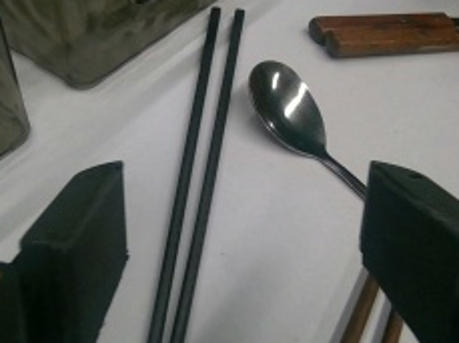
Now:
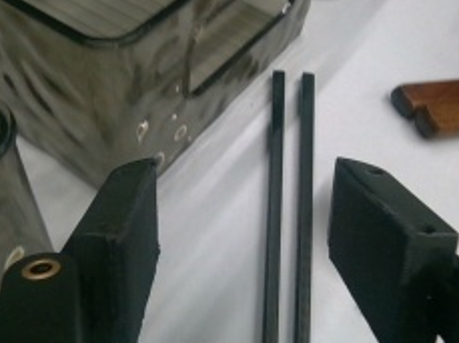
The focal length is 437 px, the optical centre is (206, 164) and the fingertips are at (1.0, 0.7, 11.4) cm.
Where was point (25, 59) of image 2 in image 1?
out of view
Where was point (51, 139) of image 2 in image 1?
[27, 39]
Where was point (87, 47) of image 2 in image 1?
out of view
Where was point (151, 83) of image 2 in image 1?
out of view
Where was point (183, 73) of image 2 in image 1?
out of view
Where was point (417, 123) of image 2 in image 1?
[327, 47]
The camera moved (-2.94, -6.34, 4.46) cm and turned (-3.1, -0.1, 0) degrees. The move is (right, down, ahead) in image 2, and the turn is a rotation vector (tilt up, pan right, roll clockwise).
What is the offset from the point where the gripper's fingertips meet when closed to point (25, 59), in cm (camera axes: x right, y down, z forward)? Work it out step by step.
Same point in image 1: out of view, so can't triangulate
Estimated depth: about 13.3 cm
Right of the camera = (x - centre x) * depth / focal length = (25 - 206) * 13.3 / 437 = -5.5 cm
Down from the camera = (y - centre y) * depth / focal length = (59 - 164) * 13.3 / 437 = -3.2 cm
Offset = (right, down, depth) - fingertips = (-5.5, -3.2, 13.3) - (1.0, 0.7, 11.4) = (-6.5, -3.9, 1.9) cm
Would closing now pinch that exact spot? no
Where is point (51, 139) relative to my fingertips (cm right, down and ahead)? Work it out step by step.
Same point in image 1: (27, 39)
Lens distortion: small
Without the rotation = (27, 39) rotated by (3.1, 0.1, 0) degrees = (25, 13)
Disparity in y = 13 - 139 = -126 px
Pixels from centre = 13 - 164 = -151 px
Depth = (focal length * move down - pixels from centre * move ahead) / disparity = (437 * (-6.34) - (-151) * 4.46) / (-126) = (-2770.58 - (-673.46)) / (-126) = -2097.12 / (-126) = 16.6 cm
Right of the camera = (x - centre x) * depth / focal length = (51 - 206) * 16.6 / 437 = -5.9 cm
Down from the camera = (y - centre y) * depth / focal length = (139 - 164) * 16.6 / 437 = -0.9 cm
Offset = (right, down, depth) - fingertips = (-5.9, -0.9, 16.6) - (1.0, 0.7, 11.4) = (-6.9, -1.6, 5.2) cm
Would closing now pinch that exact spot? no
